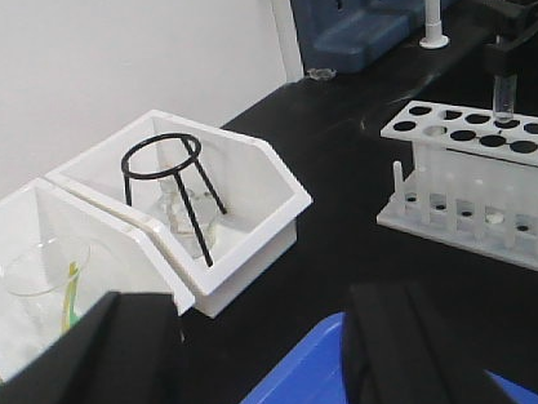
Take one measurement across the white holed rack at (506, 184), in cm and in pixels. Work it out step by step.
Actual size ≈ 13.7 cm
Edge pixels: (494, 257), (519, 115)
Size in the image = sqrt((519 - 494)^2 + (257 - 115)^2) = 144 px
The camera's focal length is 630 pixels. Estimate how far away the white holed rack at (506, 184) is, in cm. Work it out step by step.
Depth = focal length * actual size / size in the image = 630 * 13.7 / 144 = 59.9 cm
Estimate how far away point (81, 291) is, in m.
0.590
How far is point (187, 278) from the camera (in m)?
0.557
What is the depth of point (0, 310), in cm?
62.7
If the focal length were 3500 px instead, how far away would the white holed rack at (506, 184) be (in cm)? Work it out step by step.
Depth = focal length * actual size / size in the image = 3500 * 13.7 / 144 = 333.0 cm
